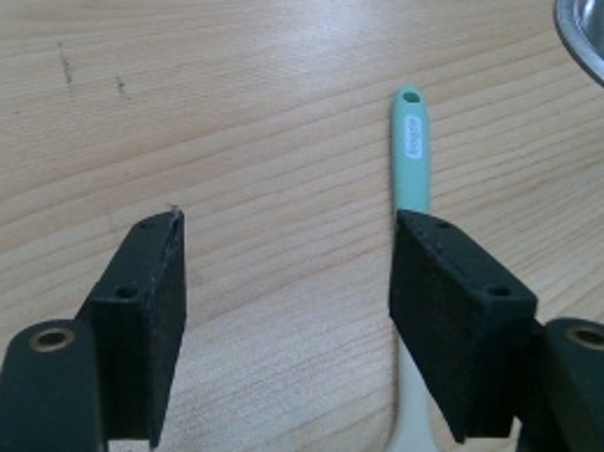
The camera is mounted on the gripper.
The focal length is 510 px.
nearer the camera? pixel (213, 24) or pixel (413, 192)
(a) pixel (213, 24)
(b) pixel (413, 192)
b
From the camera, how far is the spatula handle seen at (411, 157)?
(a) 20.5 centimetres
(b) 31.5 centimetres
a
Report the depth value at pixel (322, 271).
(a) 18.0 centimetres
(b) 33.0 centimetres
a
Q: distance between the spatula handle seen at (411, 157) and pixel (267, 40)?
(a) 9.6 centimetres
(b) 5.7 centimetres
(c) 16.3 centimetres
a
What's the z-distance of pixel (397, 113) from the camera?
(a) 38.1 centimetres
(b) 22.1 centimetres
b
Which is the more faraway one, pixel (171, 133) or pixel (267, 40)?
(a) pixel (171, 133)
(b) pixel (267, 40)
b
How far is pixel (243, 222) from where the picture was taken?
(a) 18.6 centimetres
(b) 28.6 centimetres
a
